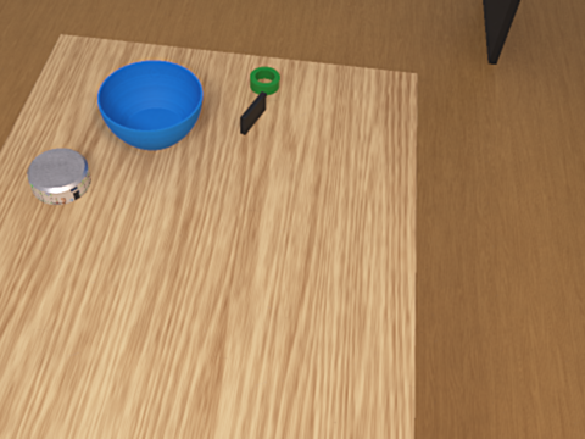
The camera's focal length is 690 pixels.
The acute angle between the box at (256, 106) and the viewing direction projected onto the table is 23°.
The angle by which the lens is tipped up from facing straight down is 38°.
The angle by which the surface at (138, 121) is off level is 1°.
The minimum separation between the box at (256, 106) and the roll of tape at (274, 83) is 3.0 centimetres.
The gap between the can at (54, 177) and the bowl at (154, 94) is 5.4 centimetres.
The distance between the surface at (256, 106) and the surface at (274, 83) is 7.8 centimetres.
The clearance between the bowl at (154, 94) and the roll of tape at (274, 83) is 10.8 centimetres.
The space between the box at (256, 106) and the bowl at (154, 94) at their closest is 6.0 centimetres.
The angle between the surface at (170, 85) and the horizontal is 65°.
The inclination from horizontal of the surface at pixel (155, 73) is 77°.
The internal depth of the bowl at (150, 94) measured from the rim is 6.9 centimetres.
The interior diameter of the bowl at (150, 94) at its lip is 14.8 centimetres.
